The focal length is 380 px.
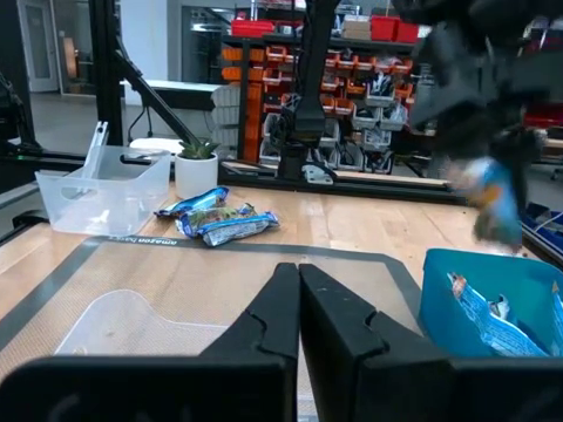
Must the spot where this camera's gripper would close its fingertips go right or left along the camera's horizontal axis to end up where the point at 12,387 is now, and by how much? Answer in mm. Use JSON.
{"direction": "left", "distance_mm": 29}

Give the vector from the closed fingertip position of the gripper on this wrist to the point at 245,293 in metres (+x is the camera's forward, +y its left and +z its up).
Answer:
(0.317, 0.046, -0.074)

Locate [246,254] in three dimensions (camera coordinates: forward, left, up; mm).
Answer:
(508, 47, -59)

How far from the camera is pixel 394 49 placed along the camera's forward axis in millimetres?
2146

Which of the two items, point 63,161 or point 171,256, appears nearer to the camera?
point 171,256

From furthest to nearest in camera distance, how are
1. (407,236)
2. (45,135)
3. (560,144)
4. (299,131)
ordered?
(45,135) > (560,144) > (299,131) > (407,236)

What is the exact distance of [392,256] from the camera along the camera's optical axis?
549 millimetres

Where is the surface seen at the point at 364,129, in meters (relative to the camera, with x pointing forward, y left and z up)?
(2.328, -0.497, 0.494)

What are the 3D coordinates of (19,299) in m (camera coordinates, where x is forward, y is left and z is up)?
(0.373, 0.269, -0.091)

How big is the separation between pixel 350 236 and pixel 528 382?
22.39 inches

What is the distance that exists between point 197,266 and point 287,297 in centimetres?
40.4

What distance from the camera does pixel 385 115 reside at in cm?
228.8

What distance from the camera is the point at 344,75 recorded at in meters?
2.239

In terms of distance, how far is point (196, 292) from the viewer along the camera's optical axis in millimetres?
419

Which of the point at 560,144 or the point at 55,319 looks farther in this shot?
the point at 560,144

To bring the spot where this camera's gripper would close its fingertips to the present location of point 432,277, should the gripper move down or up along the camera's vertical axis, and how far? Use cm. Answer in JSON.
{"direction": "down", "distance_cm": 4.8}

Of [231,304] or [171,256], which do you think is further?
[171,256]

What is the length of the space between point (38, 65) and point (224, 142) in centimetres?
267.4

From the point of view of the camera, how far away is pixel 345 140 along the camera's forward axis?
2.442 meters

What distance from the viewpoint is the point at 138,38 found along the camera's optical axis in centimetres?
412.4

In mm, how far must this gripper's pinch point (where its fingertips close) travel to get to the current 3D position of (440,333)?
305

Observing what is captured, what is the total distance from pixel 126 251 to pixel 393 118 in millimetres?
2062

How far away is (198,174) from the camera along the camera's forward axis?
25.77 inches

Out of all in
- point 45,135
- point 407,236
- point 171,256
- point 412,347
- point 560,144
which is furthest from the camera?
point 45,135

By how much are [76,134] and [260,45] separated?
1835 millimetres

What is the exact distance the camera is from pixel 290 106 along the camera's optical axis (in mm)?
709

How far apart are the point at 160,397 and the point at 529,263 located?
1.514ft
